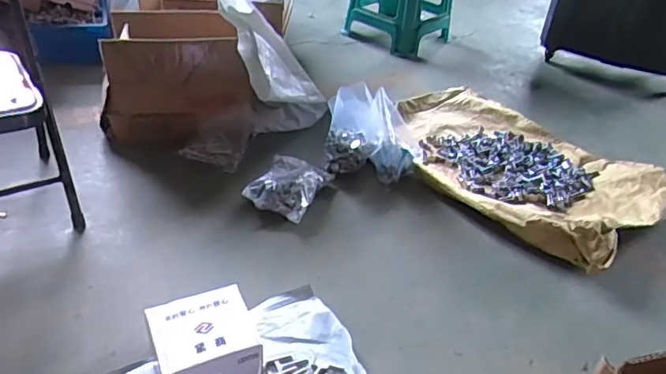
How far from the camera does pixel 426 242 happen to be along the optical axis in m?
1.11

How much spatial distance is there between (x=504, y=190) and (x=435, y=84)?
0.67 meters

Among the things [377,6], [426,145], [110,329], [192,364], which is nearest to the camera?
[192,364]

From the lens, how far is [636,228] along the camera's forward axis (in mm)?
1152

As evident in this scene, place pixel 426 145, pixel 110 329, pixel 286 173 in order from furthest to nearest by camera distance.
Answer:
pixel 426 145
pixel 286 173
pixel 110 329

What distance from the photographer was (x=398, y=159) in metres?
1.29

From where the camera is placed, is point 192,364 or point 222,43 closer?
point 192,364

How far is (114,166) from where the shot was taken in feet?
4.12

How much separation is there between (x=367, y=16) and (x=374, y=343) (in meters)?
1.49

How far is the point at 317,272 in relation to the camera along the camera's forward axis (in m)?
1.03

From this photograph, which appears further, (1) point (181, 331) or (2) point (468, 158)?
(2) point (468, 158)

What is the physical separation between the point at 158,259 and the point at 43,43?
1.04m

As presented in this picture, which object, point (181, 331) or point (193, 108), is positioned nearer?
point (181, 331)

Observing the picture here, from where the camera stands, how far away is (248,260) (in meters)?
1.03

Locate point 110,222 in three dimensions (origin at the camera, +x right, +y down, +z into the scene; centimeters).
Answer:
(-46.2, 7.3, 109.7)

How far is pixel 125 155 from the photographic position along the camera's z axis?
128.9 cm

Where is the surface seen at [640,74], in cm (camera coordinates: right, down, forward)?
(105.6, -38.6, 181.0)

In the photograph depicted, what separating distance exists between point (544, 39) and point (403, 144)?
3.271ft

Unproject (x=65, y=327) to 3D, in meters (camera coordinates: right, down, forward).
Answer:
(-0.443, 0.232, 0.872)

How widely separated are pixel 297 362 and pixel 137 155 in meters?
0.70

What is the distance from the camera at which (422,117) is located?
1610 mm

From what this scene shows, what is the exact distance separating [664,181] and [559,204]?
231 millimetres

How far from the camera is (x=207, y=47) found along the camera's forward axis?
127.2 centimetres
